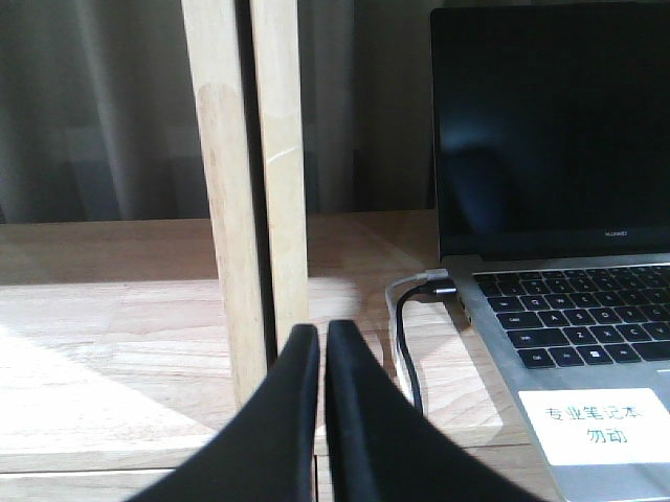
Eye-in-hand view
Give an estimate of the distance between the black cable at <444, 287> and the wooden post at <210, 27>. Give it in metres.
From the black cable at <444, 287> to the wooden post at <210, 27> it is 0.280 m.
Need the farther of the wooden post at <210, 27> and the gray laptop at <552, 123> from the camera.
Seen from the camera, of the wooden post at <210, 27> and the gray laptop at <552, 123> the further one is the gray laptop.
